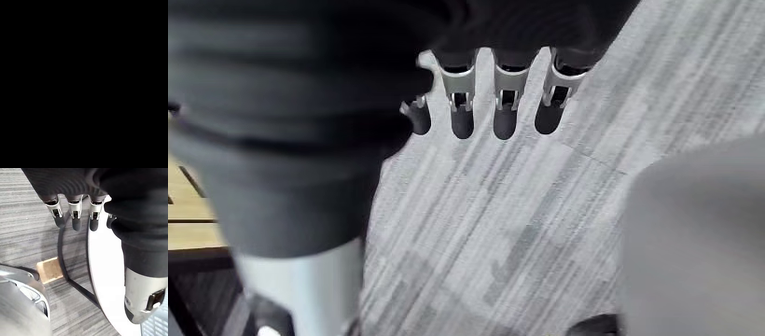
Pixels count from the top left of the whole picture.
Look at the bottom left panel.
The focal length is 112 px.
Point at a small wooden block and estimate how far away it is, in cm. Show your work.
Location: (50, 269)
Opposite edges: (46, 260), (53, 280)
Size in pixels = √((53 − 46)² + (280 − 260)²) = 21 px
Real size ≈ 11.2 cm
Depth = focal length × real size / size in pixels = 112 × 11.2 / 21 = 59.7 cm
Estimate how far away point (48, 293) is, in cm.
58.2
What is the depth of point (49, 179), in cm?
7.7
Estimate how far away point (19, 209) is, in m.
0.514
